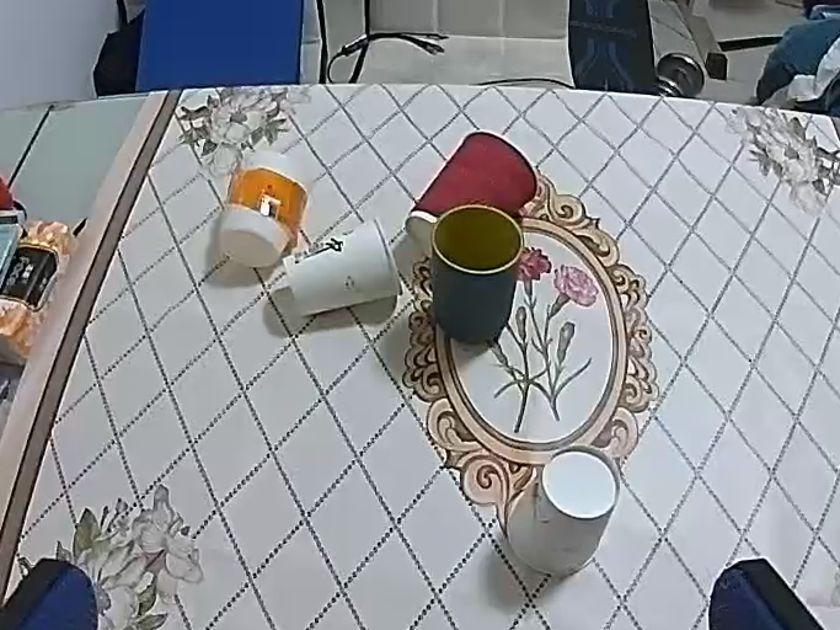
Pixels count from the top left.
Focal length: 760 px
> If you crop this photo a little at a time from the top edge, which of the dark green cup at column 479, row 244 or the white paper cup at column 554, row 527 gets cut off first?
A. the dark green cup
B. the white paper cup
A.
> Sweeping a ruler's edge top-to-bottom across the picture, which object does it meet first, the white paper cup at column 554, row 527 or the dark green cup at column 479, row 244?
A. the dark green cup
B. the white paper cup
A.
> If this photo were rotated a quarter turn anticlockwise, which part would the white paper cup at column 554, row 527 end up in, bottom or top?
A. bottom
B. top
B.
